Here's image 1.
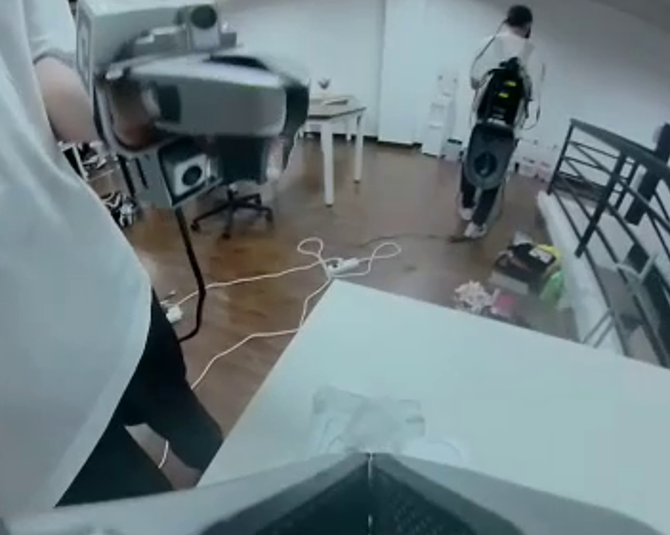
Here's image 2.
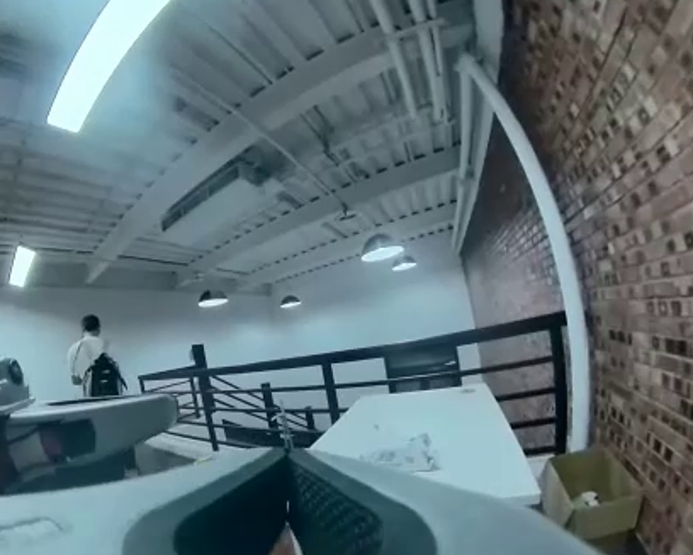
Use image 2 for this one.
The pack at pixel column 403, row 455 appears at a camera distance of 56 centimetres.
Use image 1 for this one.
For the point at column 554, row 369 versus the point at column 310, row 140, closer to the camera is the point at column 554, row 369.
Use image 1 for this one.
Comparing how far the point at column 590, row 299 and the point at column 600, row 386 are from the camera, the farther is the point at column 590, row 299.
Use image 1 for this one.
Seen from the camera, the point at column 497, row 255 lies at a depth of 198 centimetres.
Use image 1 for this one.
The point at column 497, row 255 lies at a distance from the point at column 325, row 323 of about 201 centimetres.
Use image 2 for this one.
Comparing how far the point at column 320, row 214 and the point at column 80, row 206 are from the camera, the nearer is the point at column 80, row 206.
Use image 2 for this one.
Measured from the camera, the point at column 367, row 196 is 353 centimetres away.
